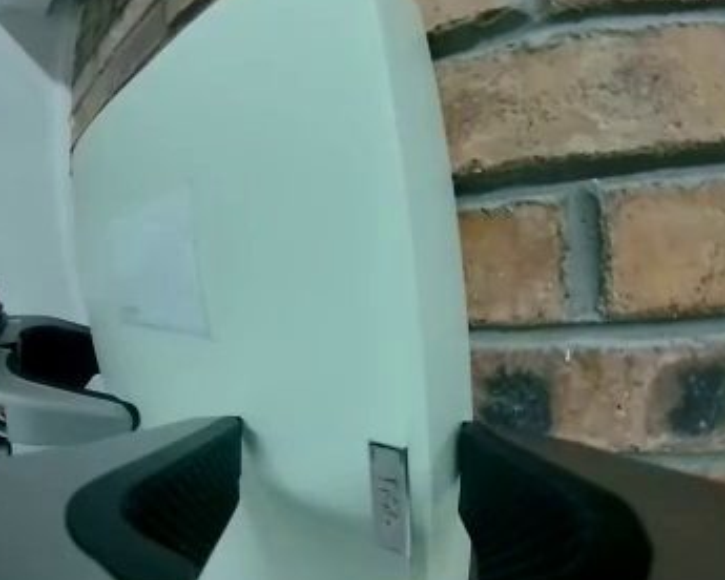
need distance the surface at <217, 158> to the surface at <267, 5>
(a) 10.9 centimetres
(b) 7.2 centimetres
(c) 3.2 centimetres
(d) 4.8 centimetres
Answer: (d) 4.8 centimetres
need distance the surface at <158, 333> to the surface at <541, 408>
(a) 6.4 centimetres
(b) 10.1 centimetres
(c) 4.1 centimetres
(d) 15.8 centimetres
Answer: (d) 15.8 centimetres
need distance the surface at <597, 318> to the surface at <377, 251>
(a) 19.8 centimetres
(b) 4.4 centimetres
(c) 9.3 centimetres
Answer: (c) 9.3 centimetres
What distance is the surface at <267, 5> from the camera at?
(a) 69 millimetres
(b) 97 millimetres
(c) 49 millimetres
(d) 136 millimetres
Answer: (a) 69 millimetres
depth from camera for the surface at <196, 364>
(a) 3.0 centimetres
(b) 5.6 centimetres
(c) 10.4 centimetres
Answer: (c) 10.4 centimetres
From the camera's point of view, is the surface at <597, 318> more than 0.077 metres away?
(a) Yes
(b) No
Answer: (a) Yes
